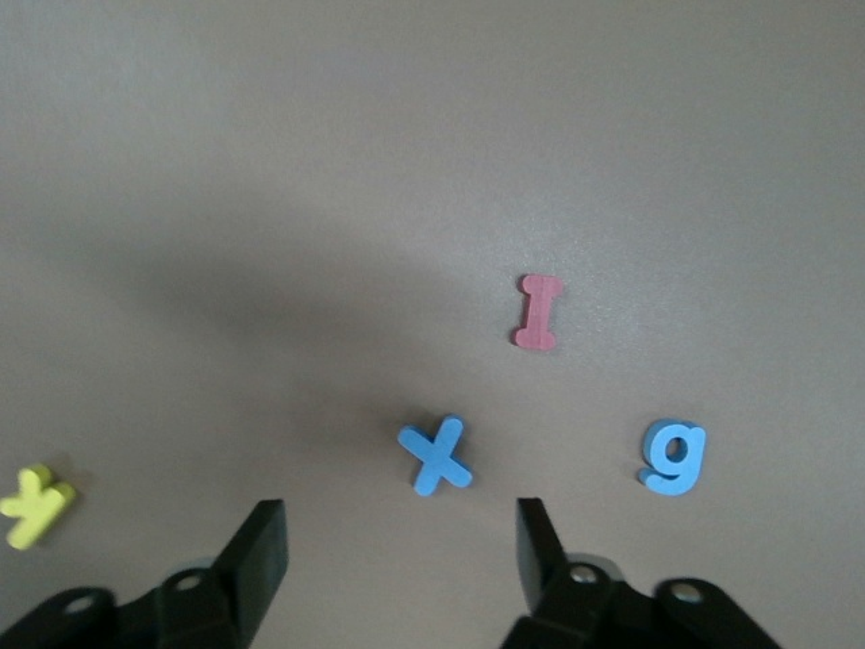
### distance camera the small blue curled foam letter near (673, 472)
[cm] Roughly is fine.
23 cm

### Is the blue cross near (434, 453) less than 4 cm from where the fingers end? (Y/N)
N

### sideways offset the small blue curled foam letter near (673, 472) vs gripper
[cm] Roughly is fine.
Right 12 cm

